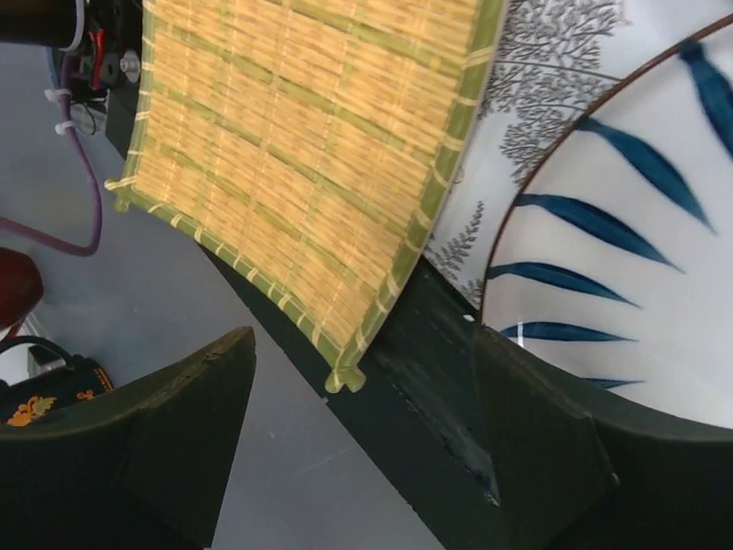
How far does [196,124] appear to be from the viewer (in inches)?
10.31

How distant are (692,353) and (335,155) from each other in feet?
0.53

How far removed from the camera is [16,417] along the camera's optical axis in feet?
1.41

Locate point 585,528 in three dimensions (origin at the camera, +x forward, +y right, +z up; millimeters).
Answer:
(74, 36, -41)

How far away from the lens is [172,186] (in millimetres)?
286

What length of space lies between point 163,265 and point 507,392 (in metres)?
0.31

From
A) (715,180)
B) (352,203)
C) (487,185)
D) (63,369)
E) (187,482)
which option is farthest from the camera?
(63,369)

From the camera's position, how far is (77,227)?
431 mm

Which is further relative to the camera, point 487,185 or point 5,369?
point 5,369

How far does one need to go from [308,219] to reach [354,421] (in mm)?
121

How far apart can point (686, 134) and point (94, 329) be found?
0.53m

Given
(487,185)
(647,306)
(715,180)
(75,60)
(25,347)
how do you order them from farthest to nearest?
(25,347)
(75,60)
(487,185)
(647,306)
(715,180)

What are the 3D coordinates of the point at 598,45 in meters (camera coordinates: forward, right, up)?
(0.142, 0.074, 0.075)

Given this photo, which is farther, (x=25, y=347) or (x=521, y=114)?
(x=25, y=347)

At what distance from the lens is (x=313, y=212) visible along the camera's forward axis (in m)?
0.23

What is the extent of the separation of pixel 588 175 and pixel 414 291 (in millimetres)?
95

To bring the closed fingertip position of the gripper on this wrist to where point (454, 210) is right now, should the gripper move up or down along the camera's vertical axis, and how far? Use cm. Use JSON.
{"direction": "up", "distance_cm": 4.8}

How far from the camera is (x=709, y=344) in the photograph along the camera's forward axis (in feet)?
0.47

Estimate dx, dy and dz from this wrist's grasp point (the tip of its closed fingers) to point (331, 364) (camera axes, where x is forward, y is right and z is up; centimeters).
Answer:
(7.7, -1.6, -2.3)

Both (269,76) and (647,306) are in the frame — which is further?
(269,76)

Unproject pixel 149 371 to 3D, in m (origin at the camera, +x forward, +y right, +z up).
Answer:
(0.426, -0.207, -0.087)

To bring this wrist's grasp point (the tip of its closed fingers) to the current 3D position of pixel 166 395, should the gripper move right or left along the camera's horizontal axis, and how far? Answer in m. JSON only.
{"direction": "left", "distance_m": 0.038}

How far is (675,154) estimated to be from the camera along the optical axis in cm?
13.1

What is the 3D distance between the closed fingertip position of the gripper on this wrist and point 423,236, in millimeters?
61

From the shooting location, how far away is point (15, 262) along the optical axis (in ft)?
1.72

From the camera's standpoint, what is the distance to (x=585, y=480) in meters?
0.07

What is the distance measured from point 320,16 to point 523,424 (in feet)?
0.60
